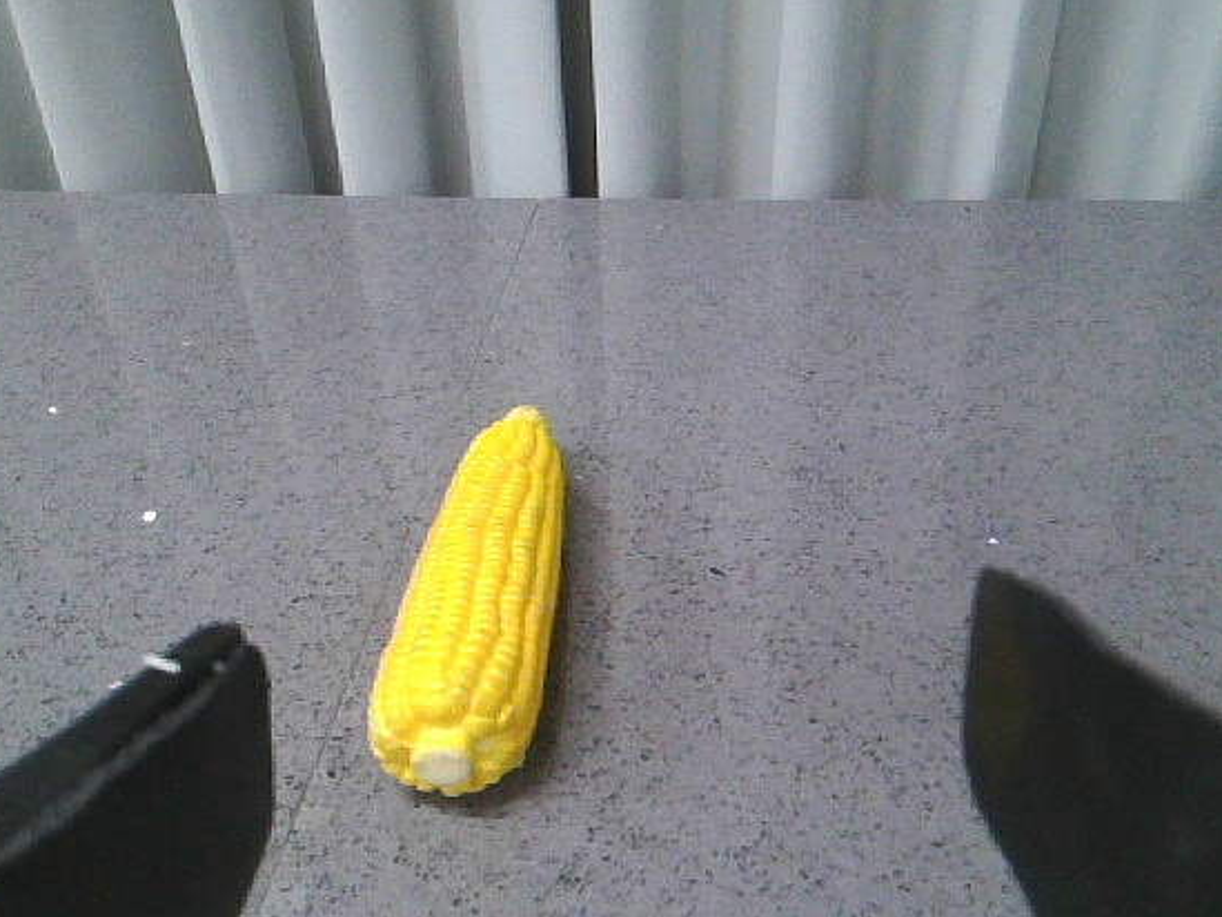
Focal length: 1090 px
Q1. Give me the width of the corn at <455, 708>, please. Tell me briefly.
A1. To grasp the corn at <455, 708>, the gripper must open about 4.6 centimeters.

